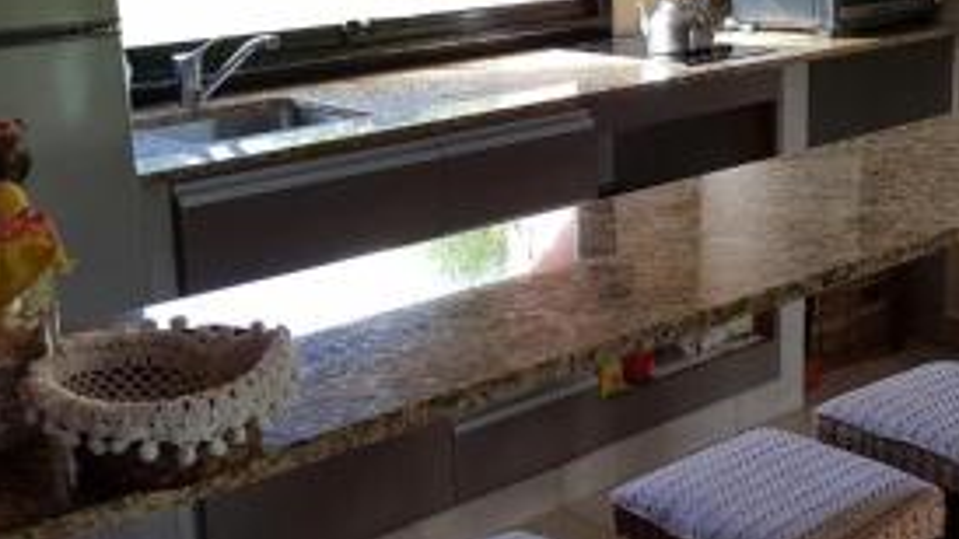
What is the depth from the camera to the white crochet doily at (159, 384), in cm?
98.0
